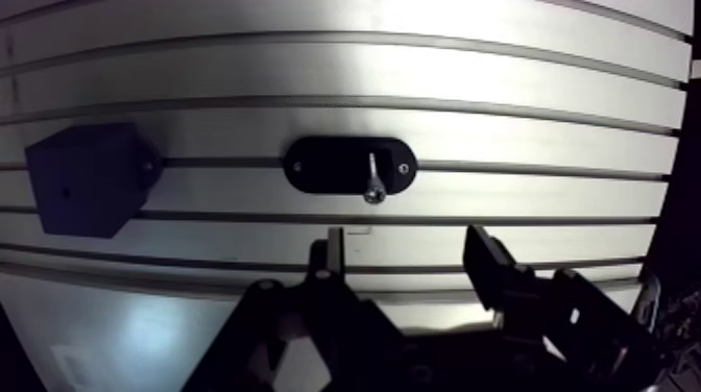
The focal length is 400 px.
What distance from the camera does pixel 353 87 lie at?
0.29 meters

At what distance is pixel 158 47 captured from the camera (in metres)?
0.28

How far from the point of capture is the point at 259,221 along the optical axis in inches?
13.47

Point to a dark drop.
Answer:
(684,156)

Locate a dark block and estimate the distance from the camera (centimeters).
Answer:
[88, 177], 25.0 centimeters

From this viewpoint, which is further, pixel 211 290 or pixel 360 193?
pixel 211 290

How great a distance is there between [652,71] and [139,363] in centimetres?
63.1

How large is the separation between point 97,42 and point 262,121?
6.47 inches

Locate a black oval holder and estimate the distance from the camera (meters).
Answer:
(322, 165), 0.308 meters

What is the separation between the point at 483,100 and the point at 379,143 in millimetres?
92

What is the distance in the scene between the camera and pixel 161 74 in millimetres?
290

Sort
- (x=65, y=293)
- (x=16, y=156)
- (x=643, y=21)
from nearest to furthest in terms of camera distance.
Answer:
(x=643, y=21) < (x=16, y=156) < (x=65, y=293)

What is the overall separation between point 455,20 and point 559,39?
94mm

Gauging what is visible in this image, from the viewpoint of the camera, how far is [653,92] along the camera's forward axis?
285 millimetres

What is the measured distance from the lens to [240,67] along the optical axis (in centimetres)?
28.9

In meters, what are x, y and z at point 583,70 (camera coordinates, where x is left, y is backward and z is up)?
(-0.213, -0.282, 0.111)

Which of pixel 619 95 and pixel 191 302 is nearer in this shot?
pixel 619 95

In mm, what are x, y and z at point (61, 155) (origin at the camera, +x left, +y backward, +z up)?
(203, -244, 33)

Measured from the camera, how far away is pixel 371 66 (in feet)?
0.95

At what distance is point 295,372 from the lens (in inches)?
15.64
